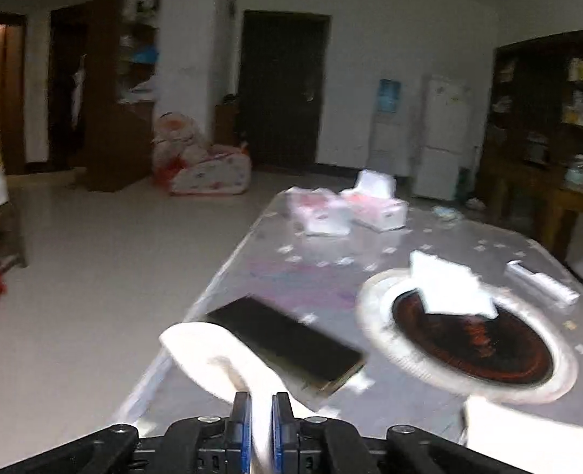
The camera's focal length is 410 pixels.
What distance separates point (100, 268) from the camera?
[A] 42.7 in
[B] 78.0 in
[B] 78.0 in

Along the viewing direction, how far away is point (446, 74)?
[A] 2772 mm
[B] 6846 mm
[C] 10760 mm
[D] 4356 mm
[D] 4356 mm

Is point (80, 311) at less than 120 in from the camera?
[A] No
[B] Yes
[B] Yes

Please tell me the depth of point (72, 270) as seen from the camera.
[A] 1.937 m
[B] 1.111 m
[A] 1.937 m

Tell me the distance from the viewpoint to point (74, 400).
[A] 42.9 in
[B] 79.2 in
[A] 42.9 in

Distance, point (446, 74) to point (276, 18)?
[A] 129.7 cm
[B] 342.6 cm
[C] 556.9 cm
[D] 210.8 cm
[D] 210.8 cm

